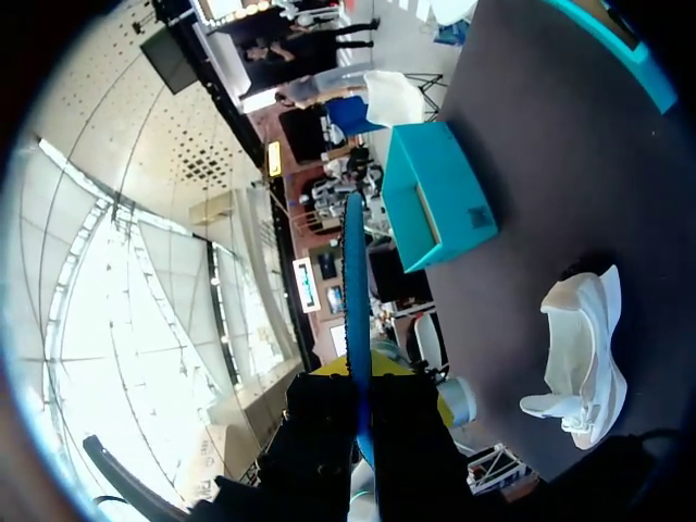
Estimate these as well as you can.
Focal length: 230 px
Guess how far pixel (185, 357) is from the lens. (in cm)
Around 370.4 centimeters.
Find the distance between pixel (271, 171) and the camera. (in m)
Around 5.551 meters.
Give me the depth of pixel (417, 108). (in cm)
Around 125.8 centimeters.
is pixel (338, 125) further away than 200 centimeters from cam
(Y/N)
Y.
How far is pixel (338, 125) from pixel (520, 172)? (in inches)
Around 110.4 inches.
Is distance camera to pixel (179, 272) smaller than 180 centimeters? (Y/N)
N.
